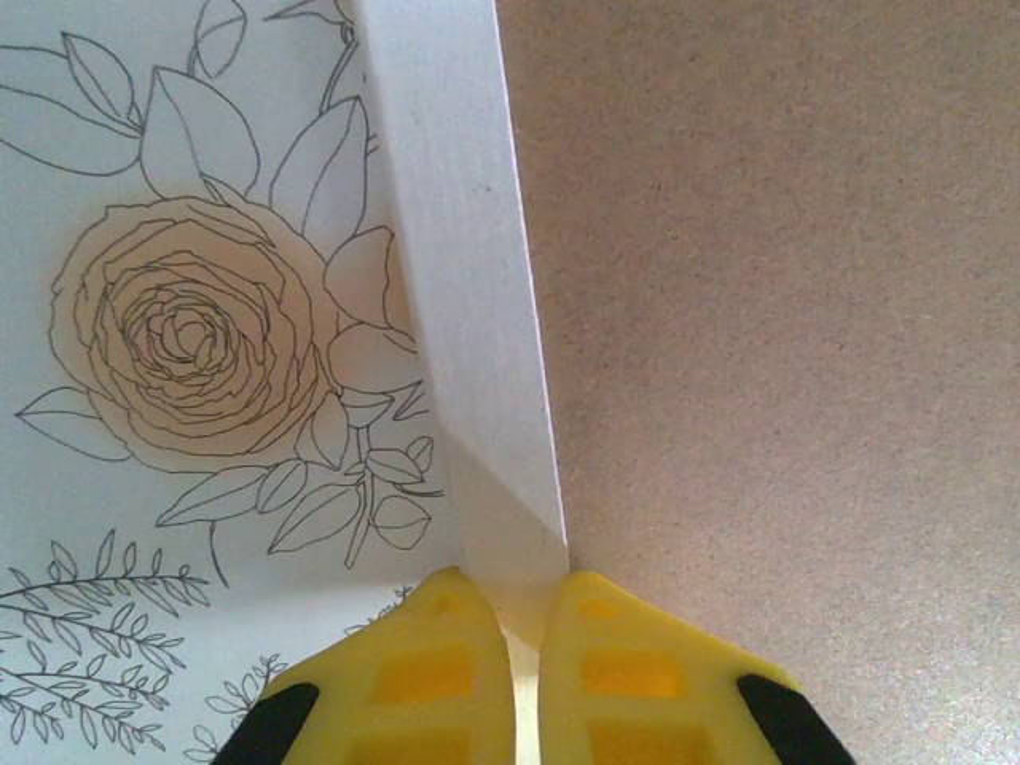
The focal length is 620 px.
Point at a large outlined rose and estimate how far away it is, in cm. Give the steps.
Position in the image: (196, 319)
Opposite edges: (67, 261), (322, 397)
Span in the image = sqrt((322 - 67)^2 + (397 - 261)^2) = 289 px
Actual span: about 3.9 cm
Depth = focal length * actual span / span in the image = 620 * 3.9 / 289 = 8.4 cm
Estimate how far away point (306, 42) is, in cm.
8.0
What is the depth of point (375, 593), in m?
0.104
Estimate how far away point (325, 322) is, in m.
0.091
